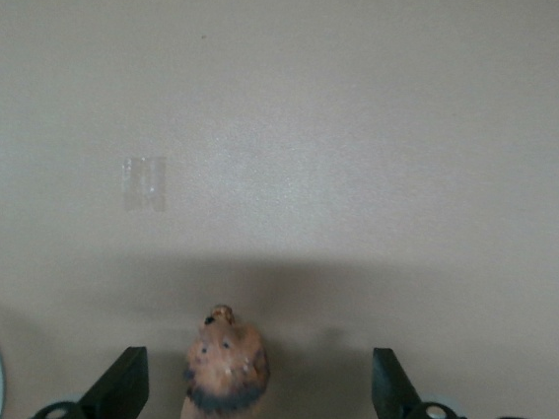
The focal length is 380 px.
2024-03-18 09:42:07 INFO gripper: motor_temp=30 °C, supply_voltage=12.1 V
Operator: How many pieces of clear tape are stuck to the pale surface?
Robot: One
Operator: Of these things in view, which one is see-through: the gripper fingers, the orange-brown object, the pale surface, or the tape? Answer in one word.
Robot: Tape
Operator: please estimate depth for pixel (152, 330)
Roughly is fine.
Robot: It's roughly 20cm from the lens.
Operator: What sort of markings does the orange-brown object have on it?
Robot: Dark spots and a dark band
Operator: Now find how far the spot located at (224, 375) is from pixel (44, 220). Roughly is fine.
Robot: About 14cm.
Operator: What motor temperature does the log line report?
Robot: The log line reports a motor temperature of 30 °C.
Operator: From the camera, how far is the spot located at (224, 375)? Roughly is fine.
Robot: It's roughly 13cm from the lens.
